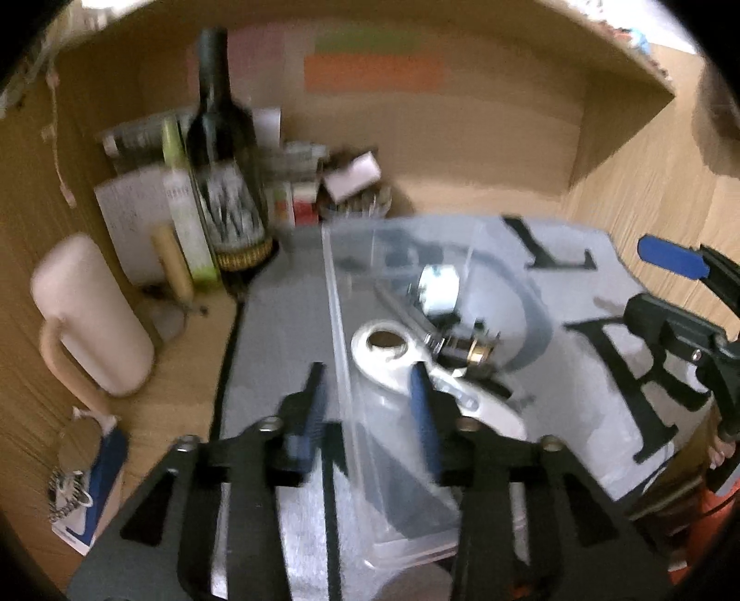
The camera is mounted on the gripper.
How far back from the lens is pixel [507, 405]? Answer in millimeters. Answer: 207 mm
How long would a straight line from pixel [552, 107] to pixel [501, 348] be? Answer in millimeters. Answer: 470 mm
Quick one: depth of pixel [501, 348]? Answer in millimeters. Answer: 252 mm
